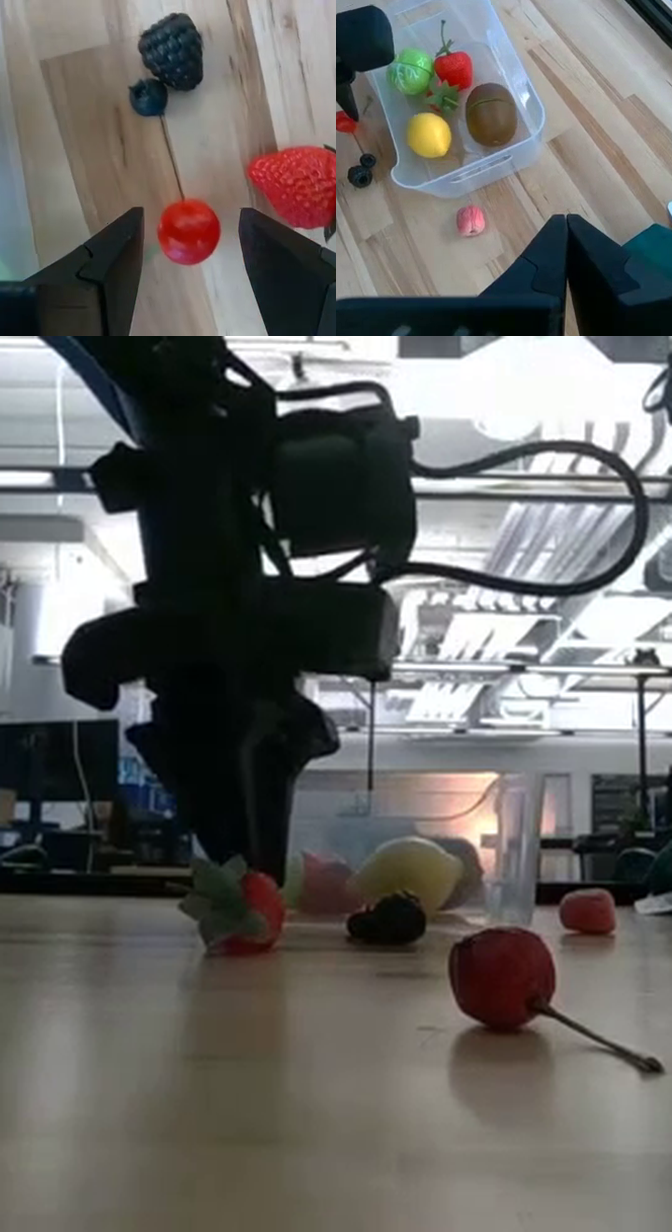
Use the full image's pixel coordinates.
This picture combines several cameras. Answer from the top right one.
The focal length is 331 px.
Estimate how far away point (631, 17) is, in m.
0.41
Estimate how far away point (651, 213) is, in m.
0.33
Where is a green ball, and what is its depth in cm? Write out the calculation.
Location: (411, 71)
Edge pixels: (399, 90), (425, 52)
Apparent span = √((425 - 399)² + (90 - 52)²) = 46 px
True span ≈ 5.1 cm
Depth = focal length × true span / apparent span = 331 × 5.1 / 46 = 36.7 cm
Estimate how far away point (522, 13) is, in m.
0.43
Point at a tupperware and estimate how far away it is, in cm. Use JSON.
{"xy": [512, 155], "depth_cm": 32.5}
